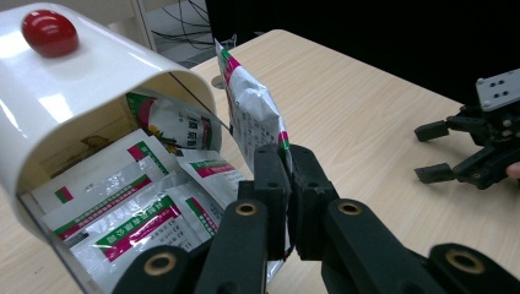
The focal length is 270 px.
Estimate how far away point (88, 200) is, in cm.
16.2
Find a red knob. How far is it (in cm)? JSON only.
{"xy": [49, 33], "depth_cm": 15.0}
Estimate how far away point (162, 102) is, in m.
0.20
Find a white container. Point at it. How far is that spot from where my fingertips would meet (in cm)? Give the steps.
Where the fingertips would meet: at (282, 164), depth ≈ 11.4 cm
White container: at (61, 92), depth ≈ 13.8 cm
Ahead = object depth - fingertip depth = 13.8 - 11.4 = 2.4 cm
Right of the fingertips ≈ -11.3 cm
Down from the fingertips ≈ -3.6 cm
Distance = √(ahead² + right² + down²) = √(2.4² + (-11.3)² + (-3.6)²) = 12.1 cm
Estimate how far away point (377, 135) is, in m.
0.42
